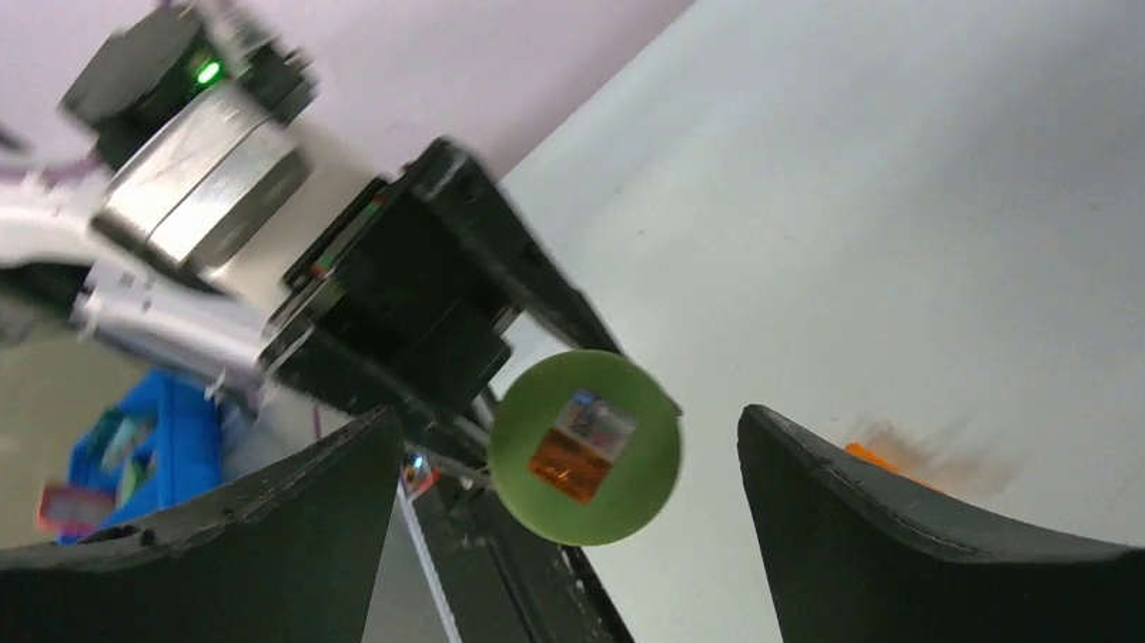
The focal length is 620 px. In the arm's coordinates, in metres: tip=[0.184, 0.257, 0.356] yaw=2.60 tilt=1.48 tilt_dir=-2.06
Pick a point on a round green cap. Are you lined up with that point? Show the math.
Round green cap: at (585, 446)
Where the gripper would land if it went straight down: (583, 426)
Error right in the image ~ -0.002 m
Error up in the image ~ -0.005 m
Image right, in the arm's axes = (cos(yaw), sin(yaw)) = (cos(2.60), sin(2.60)) = (-0.857, 0.516)
Image up, in the arm's axes = (-sin(yaw), cos(yaw)) = (-0.516, -0.857)
Move = error right * image right + error up * image up = -0.002 * (-0.857, 0.516) + (-0.005) * (-0.516, -0.857) = (0.004, 0.003) m
Goal = tip + move = (0.184, 0.257) + (0.004, 0.003) = (0.188, 0.260) m
Distance to move = sqrt(0.004**2 + 0.003**2) = 0.005 m
Lined up (within 0.02 m)? 0.005 < 0.02, so yes
